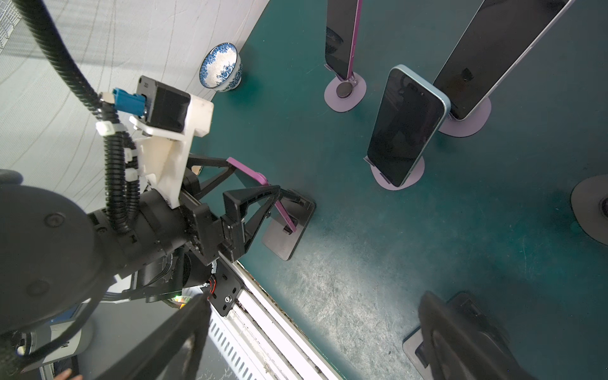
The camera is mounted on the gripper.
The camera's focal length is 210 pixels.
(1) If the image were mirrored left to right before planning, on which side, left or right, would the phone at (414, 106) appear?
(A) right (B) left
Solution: B
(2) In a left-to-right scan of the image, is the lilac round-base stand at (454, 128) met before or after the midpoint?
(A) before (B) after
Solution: B
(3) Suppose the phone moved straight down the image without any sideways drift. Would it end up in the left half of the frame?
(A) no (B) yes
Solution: A
